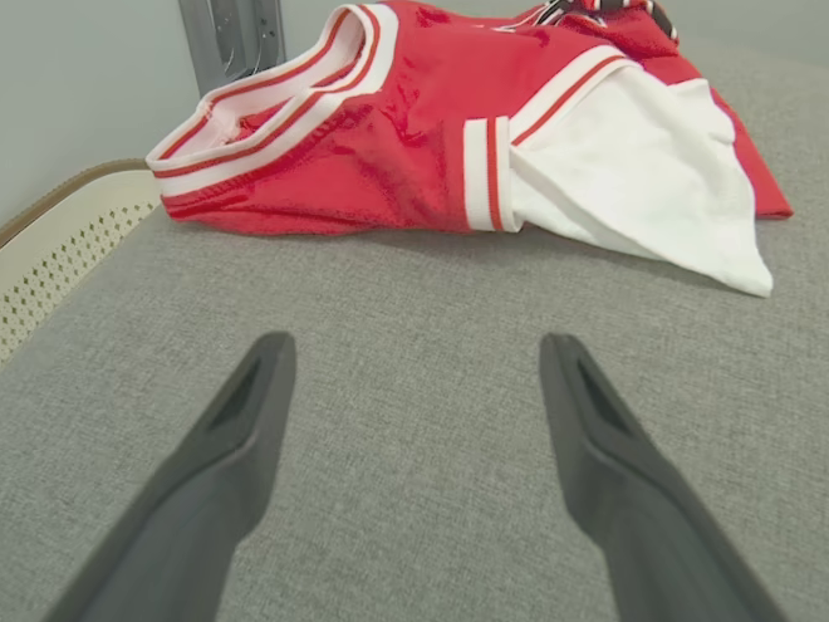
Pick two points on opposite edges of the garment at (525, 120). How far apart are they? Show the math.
Real size ≈ 25.7 cm
Endpoints: (231, 84), (752, 148)
Size in the image = √((752 − 231)² + (148 − 84)²) = 525 px
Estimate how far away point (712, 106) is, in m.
0.28
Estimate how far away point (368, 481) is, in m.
0.20
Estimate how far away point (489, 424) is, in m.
0.21
